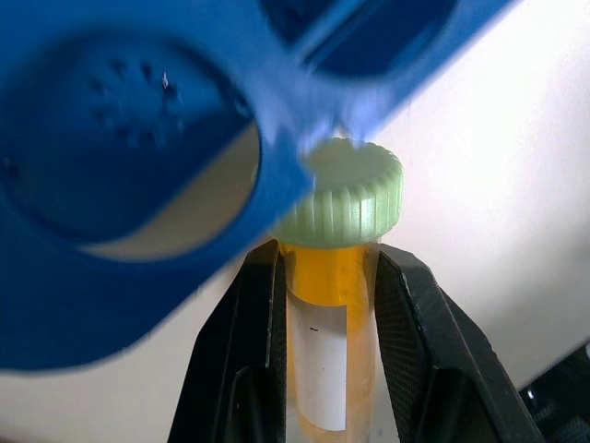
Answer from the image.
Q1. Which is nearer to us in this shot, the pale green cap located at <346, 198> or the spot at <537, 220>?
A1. pale green cap located at <346, 198>

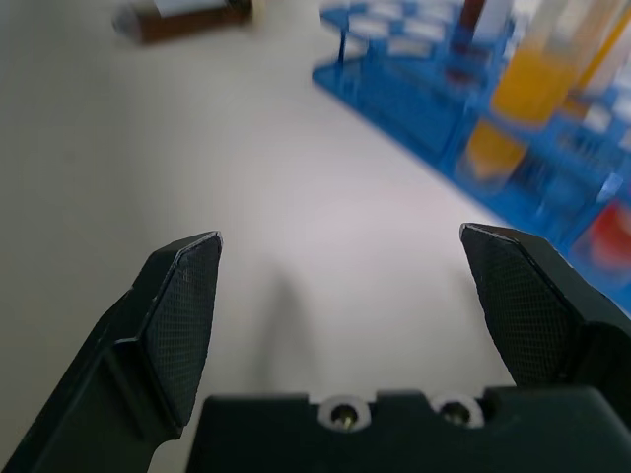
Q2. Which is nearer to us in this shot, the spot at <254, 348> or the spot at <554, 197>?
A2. spot at <254, 348>

